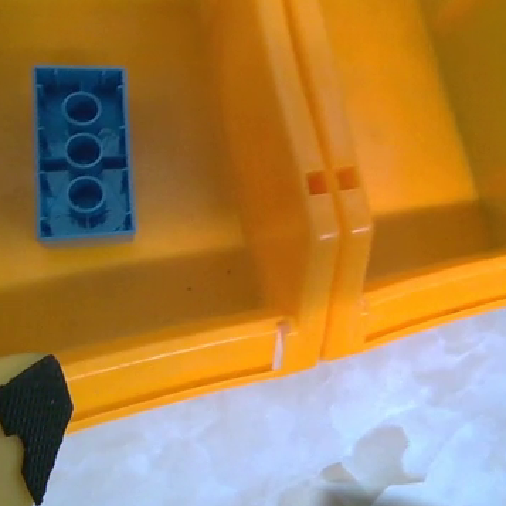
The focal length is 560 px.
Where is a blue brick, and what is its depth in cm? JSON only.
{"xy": [82, 158], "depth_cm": 20.6}
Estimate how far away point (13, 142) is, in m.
0.211
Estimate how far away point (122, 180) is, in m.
0.208
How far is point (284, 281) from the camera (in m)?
0.197
